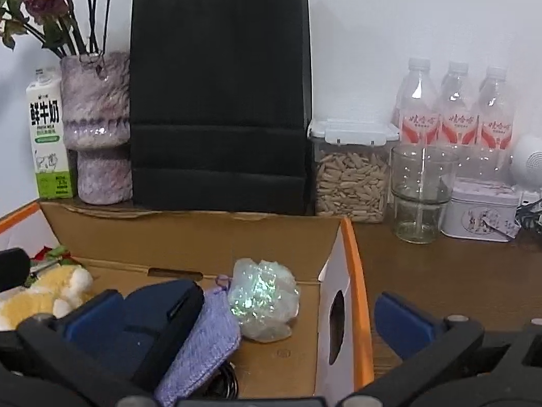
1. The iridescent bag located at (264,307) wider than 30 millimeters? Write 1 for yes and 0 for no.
1
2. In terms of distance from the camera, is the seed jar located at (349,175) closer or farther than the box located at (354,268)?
Farther.
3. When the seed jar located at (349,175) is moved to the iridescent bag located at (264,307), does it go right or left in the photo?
Left.
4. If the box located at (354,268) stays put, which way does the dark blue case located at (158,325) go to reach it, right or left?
Right.
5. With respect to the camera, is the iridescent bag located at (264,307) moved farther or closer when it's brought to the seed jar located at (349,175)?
Farther.
